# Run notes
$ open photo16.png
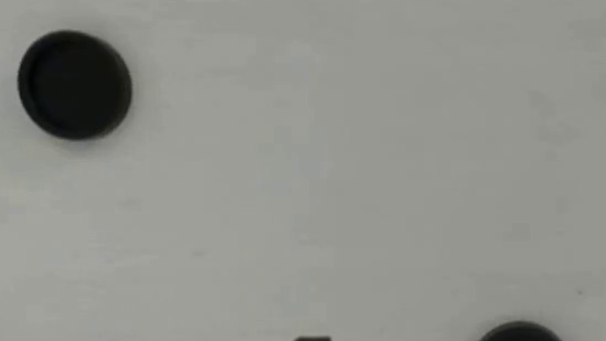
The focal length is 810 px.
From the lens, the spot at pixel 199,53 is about 25 centimeters away.
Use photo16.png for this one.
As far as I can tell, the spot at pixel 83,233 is 26 centimeters from the camera.
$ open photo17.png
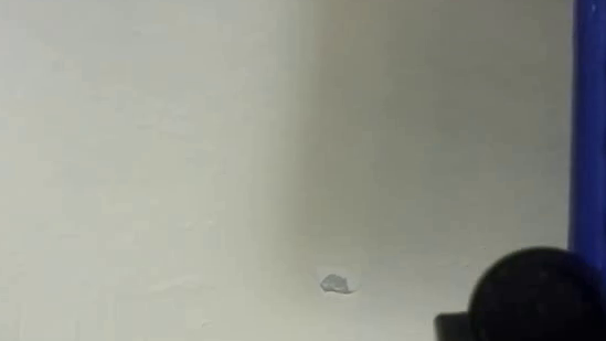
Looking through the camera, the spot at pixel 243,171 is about 37 centimeters away.
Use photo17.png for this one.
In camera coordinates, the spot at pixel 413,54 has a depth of 40 centimeters.
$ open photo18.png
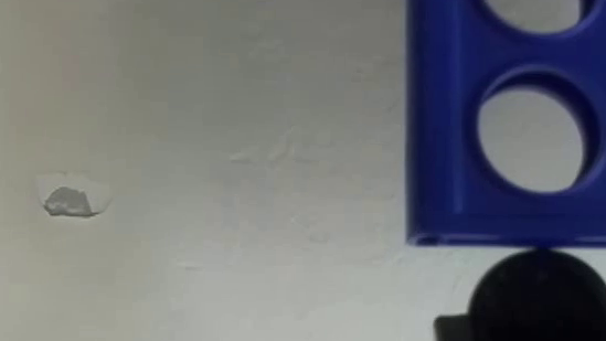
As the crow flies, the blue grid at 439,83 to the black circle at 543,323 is 5 centimeters.
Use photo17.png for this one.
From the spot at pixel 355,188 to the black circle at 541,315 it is 21 centimeters.
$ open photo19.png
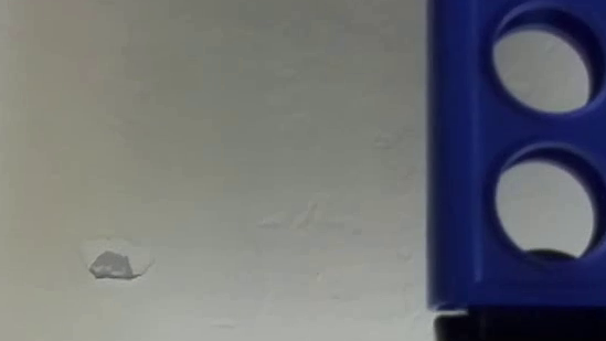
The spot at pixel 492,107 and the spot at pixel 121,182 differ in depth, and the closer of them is the spot at pixel 492,107.
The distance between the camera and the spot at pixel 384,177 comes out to 27 centimeters.
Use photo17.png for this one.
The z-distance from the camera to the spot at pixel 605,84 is 28 centimeters.
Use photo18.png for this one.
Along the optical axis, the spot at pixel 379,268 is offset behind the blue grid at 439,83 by 9 centimeters.
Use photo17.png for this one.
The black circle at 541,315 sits 16 centimeters from the camera.
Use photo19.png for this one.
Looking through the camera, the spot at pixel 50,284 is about 24 centimeters away.
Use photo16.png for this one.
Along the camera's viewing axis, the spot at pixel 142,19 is 25 centimeters out.
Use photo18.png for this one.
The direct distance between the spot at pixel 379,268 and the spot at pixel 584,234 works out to 11 centimeters.
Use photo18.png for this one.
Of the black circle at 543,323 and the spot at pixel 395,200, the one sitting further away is the spot at pixel 395,200.
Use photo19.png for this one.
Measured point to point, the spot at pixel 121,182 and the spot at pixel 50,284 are 4 centimeters apart.
